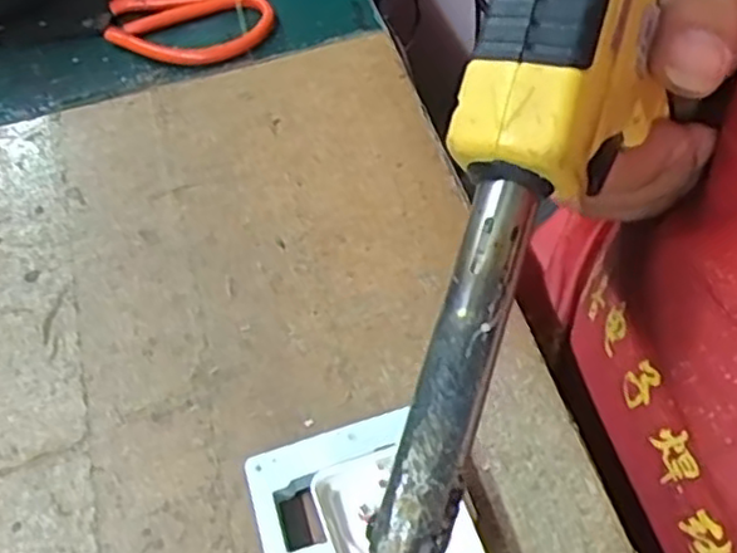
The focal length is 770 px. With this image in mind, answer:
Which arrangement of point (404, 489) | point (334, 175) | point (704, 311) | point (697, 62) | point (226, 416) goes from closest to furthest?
point (404, 489), point (697, 62), point (704, 311), point (226, 416), point (334, 175)

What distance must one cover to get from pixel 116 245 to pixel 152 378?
2.36 inches

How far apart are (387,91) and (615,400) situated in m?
0.159

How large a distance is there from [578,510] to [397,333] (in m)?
0.082

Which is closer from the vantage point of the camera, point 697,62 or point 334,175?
point 697,62

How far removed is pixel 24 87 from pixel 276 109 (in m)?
0.120

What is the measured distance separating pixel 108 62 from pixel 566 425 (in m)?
0.260

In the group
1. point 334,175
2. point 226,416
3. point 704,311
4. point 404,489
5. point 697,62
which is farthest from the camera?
point 334,175

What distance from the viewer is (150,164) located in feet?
1.047

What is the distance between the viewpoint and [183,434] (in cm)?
25.9

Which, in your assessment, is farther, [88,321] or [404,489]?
[88,321]

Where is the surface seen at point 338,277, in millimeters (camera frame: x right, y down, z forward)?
(-11, 0, 287)

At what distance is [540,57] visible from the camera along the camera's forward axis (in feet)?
0.536

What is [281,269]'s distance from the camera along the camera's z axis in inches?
11.43

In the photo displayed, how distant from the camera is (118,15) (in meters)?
0.364

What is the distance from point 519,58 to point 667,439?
157mm

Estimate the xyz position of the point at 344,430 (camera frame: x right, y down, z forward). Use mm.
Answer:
(-7, 47, 238)

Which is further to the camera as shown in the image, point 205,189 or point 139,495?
point 205,189

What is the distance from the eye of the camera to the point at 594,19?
0.163 m

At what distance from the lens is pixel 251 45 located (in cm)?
35.3

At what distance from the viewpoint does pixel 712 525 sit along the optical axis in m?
0.247

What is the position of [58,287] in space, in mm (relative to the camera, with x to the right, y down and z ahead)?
(-116, 4, 291)

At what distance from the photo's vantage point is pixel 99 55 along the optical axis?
1.180ft
